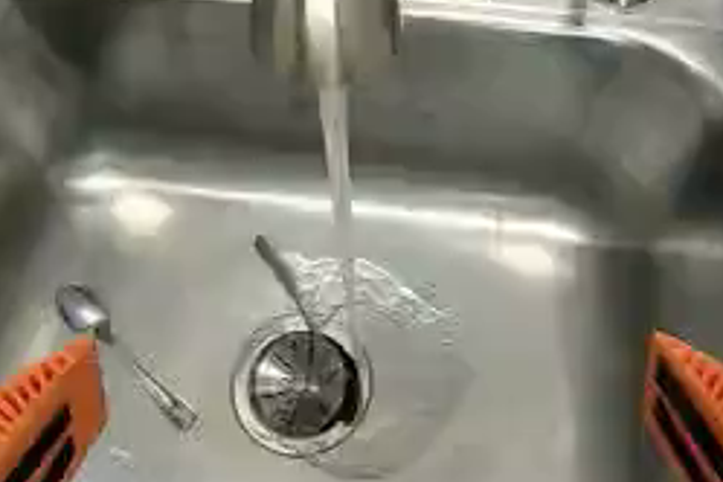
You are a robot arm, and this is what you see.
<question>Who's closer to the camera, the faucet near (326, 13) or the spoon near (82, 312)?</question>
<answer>faucet</answer>
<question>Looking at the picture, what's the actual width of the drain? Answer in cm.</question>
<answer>10.8</answer>
